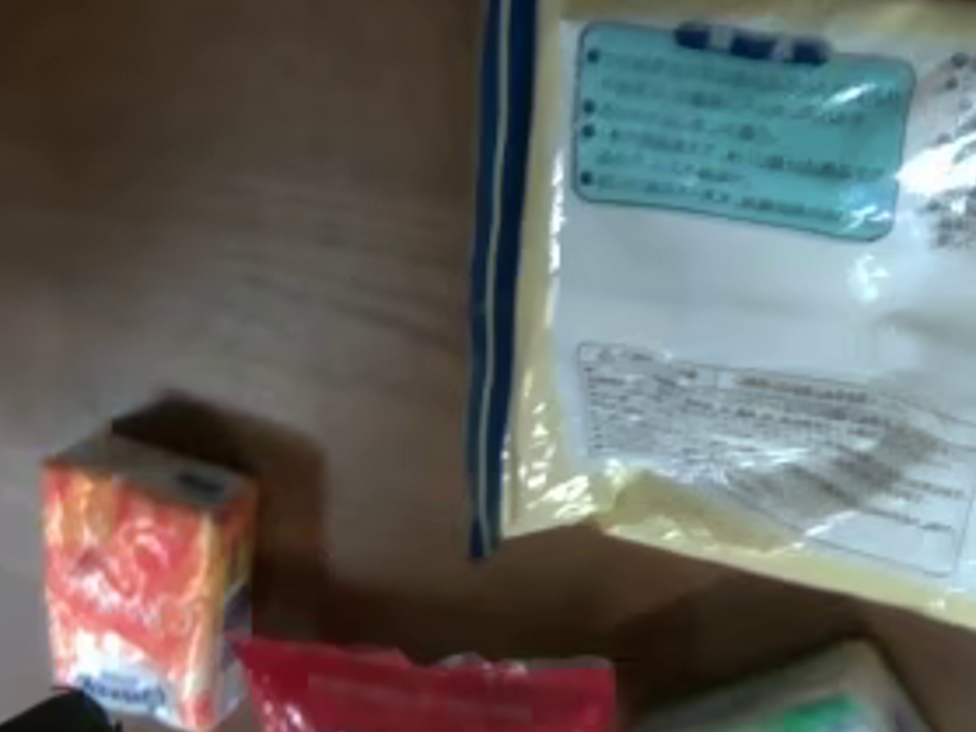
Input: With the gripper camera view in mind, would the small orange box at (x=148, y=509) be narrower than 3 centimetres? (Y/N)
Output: N
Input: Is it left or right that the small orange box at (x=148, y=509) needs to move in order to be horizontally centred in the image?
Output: right
